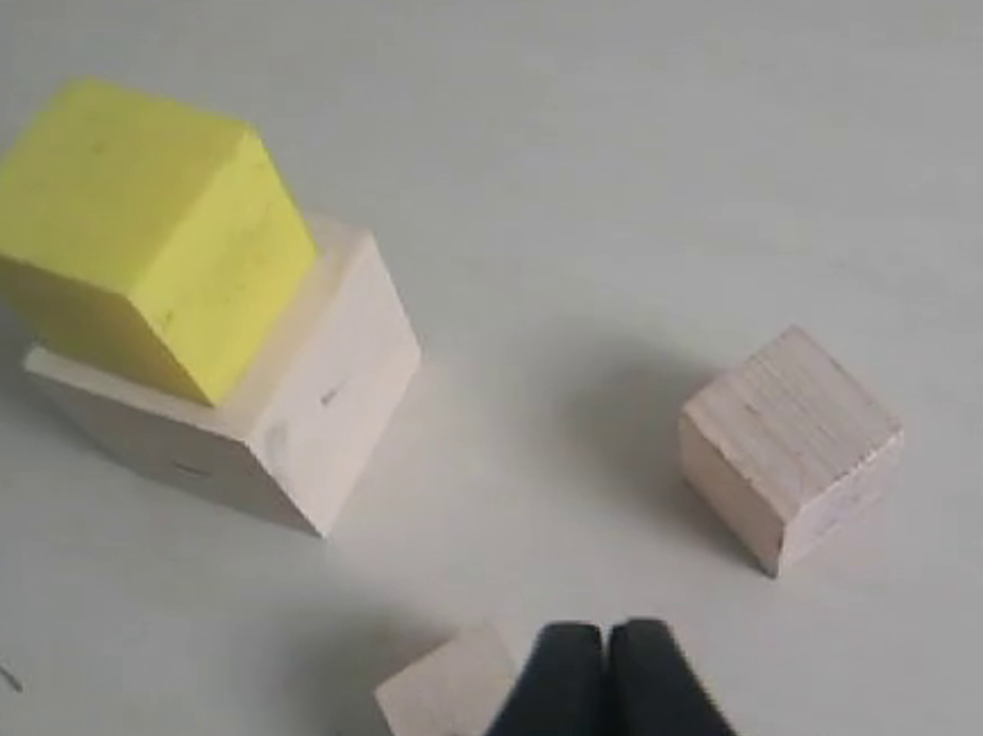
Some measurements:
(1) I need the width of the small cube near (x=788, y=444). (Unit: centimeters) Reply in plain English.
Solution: The span of the small cube near (x=788, y=444) from edge to edge is 6.2 cm.
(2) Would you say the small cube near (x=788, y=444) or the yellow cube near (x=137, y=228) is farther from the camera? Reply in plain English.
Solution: For the small cube near (x=788, y=444) versus the yellow cube near (x=137, y=228), the deeper object is the small cube.
